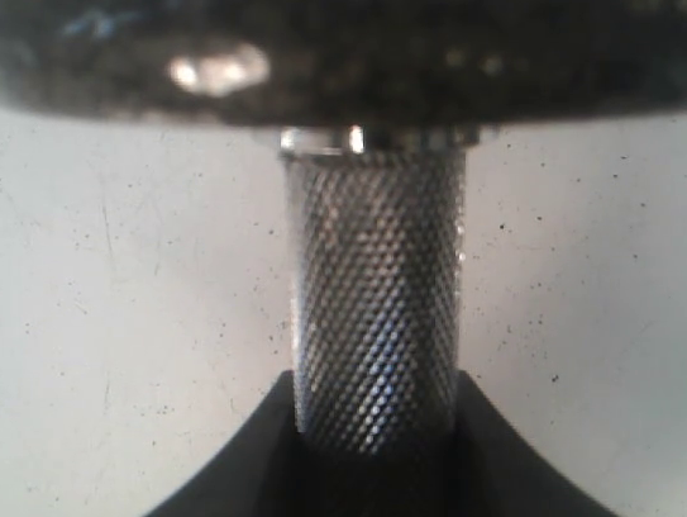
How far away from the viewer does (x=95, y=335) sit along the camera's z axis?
16.9cm

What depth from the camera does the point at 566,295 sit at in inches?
6.58

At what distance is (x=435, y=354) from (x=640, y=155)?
0.113 metres

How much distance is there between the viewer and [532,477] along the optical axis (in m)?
0.079

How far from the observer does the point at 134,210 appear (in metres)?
0.169

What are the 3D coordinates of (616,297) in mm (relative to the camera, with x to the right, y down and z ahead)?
(74, 10, 167)

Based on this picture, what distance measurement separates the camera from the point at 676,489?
165 mm

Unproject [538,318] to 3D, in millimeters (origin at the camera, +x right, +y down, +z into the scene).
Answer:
(53, 16, 167)

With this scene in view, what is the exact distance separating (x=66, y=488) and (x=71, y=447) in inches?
0.42

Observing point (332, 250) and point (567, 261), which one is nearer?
point (332, 250)

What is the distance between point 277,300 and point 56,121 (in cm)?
7.5

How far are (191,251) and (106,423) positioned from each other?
0.165 ft

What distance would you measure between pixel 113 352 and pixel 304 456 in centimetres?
9.4

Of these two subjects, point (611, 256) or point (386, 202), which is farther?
point (611, 256)

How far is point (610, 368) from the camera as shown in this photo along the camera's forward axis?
167 mm

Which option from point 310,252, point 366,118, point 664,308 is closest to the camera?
point 366,118

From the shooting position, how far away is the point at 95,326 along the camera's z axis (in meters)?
0.169

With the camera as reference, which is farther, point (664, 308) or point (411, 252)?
point (664, 308)

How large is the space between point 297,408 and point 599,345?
104mm

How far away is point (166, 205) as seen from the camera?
16.9 centimetres

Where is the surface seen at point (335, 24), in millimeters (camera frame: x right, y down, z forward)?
(-1, -22, 58)

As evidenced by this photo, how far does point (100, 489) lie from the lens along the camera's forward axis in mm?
169

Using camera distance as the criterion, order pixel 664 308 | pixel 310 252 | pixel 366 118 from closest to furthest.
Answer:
1. pixel 366 118
2. pixel 310 252
3. pixel 664 308
